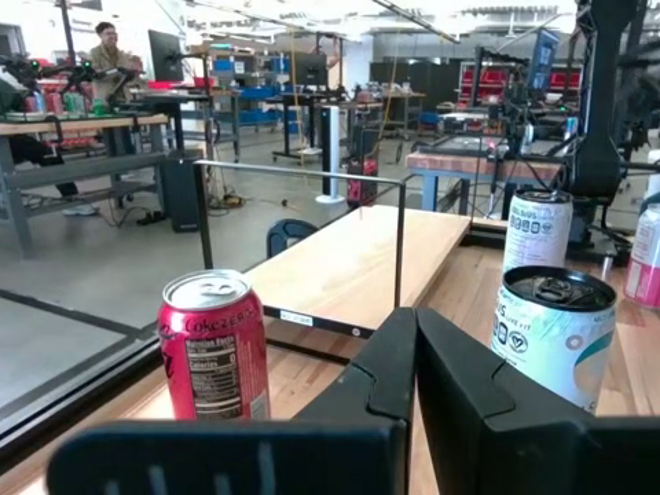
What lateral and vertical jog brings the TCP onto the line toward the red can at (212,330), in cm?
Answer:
10.7 to the left, 7.9 down
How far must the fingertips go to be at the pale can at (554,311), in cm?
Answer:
12.1
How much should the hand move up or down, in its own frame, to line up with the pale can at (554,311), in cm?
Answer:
4.1 down
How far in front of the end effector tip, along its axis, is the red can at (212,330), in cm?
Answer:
13.5
